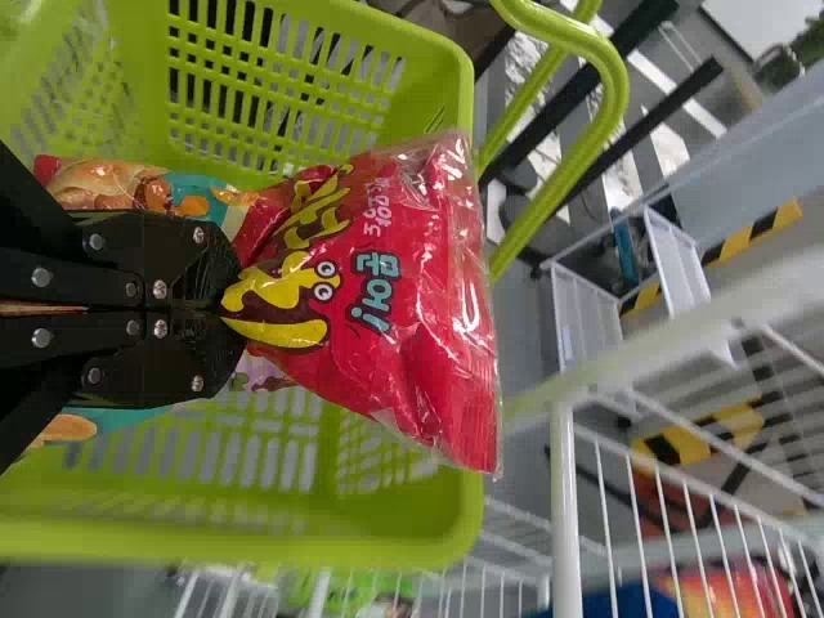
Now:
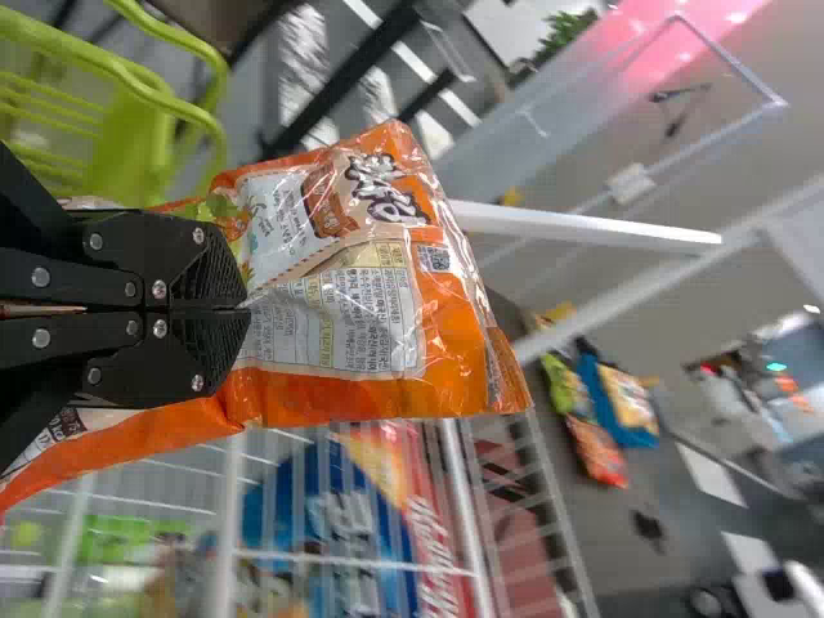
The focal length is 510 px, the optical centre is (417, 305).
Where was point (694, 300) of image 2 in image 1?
out of view
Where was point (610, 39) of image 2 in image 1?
out of view
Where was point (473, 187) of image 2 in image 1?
[731, 203]
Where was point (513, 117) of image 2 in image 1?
[802, 114]
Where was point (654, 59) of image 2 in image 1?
out of view
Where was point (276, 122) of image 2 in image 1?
[500, 140]
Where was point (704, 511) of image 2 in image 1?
out of view
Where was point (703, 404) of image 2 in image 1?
out of view
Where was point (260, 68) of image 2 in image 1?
[486, 87]
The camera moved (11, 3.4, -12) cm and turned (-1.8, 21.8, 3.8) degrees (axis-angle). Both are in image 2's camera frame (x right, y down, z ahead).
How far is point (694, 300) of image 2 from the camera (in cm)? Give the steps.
Same point in image 1: out of view, so can't triangulate
Depth by eye ≈ 173.1 cm
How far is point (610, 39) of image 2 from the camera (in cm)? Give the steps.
Same point in image 1: out of view, so can't triangulate
Depth by eye ≈ 171.0 cm
